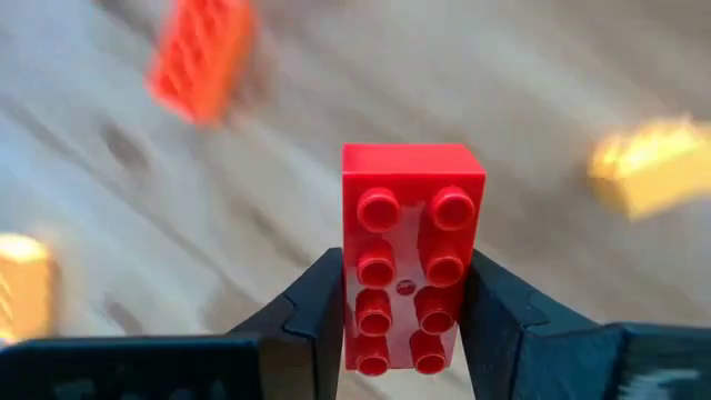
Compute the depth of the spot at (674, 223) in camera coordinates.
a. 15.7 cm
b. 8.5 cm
a.
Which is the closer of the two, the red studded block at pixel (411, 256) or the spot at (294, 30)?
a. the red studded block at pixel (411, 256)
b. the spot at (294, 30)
a.
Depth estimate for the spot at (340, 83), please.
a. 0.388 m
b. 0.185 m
b.
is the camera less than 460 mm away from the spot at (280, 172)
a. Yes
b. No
a.
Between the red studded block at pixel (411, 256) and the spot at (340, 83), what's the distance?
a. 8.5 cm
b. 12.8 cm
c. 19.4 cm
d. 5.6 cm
b.
